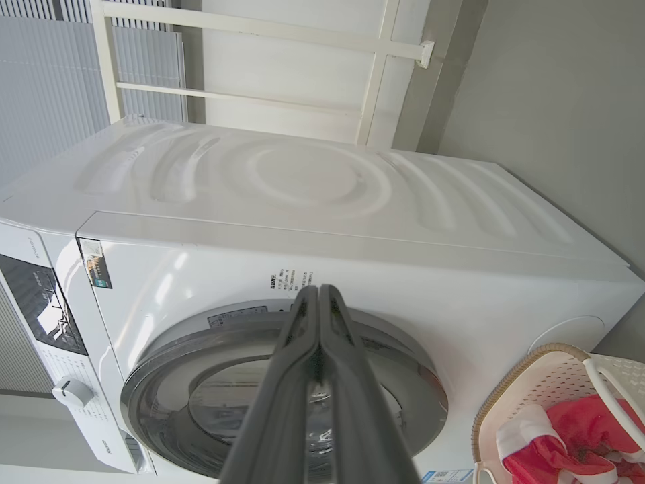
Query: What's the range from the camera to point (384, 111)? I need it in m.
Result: It's 1.289 m away.
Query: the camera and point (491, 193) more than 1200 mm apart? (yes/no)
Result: no
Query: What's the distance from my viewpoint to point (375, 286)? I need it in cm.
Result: Close to 38.8 cm.
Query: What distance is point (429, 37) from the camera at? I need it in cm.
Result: The depth is 109.6 cm.
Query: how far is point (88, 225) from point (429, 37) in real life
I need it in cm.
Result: That's roughly 113.7 cm.
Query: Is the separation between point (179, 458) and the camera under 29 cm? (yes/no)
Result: no
